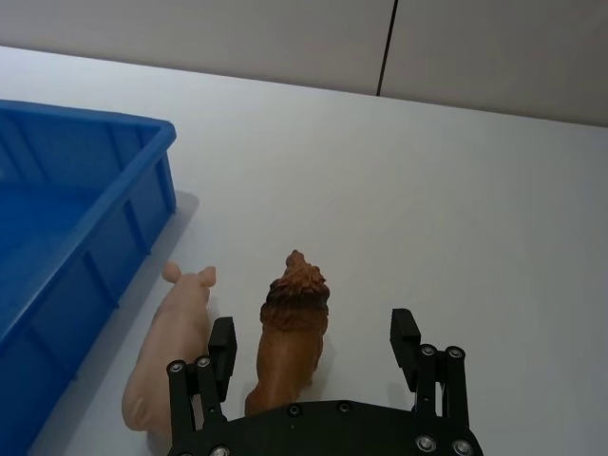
Comparing the shaggy brown doll near 292,329 and the white table near 455,191, the smaller distance from the camera belongs to the shaggy brown doll.
The vector from the pale pink pig doll near 176,346 to the shaggy brown doll near 292,329 has a length of 5.6 cm.
The pale pink pig doll near 176,346 appears at a camera distance of 17.7 cm.
Measured in 3D, the distance from the white table near 455,191 to the surface at 579,56 is 24.2 cm.
Relative to the camera, the surface at 534,370 sits at a depth of 22.3 cm.
Along the camera's viewing axis, the surface at 113,228 is 22.1 cm out.
The Euclidean distance from the surface at 84,369 to the surface at 202,346 measures 7.6 cm.
